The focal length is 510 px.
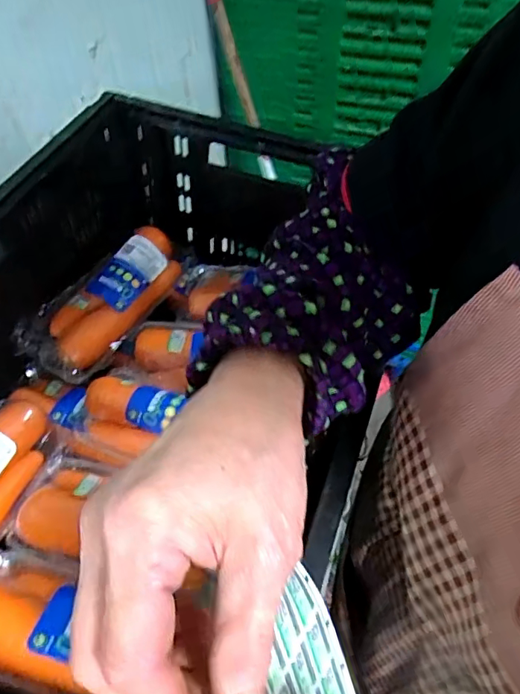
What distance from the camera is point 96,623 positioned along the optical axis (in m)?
0.161

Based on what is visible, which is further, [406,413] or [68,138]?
[68,138]

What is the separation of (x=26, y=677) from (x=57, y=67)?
705mm

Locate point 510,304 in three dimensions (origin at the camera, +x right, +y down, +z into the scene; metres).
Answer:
(0.109, -0.018, 0.227)

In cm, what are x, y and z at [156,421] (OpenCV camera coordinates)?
(-9.7, 7.0, 47.0)

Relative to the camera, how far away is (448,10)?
81.5cm

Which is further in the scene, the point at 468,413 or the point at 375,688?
the point at 375,688

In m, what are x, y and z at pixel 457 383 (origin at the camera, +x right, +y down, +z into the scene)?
(0.097, 0.018, 0.254)

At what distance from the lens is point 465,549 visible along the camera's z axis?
24.8 centimetres

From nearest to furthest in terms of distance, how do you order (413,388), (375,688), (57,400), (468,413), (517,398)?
(517,398) → (468,413) → (413,388) → (375,688) → (57,400)

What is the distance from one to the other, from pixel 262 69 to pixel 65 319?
2.247 ft

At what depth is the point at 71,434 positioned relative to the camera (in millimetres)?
509

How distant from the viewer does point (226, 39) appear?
3.259 feet

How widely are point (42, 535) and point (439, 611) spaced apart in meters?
0.325

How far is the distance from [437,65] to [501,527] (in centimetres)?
86.1

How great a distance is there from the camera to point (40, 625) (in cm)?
35.7

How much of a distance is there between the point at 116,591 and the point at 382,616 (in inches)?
11.35

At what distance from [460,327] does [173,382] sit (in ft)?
1.155

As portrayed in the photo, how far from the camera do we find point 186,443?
172 millimetres

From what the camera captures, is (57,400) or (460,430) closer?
(460,430)

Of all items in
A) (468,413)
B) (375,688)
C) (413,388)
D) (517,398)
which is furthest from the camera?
(375,688)

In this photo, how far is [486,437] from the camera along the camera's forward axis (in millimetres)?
239

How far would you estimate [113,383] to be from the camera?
1.627ft
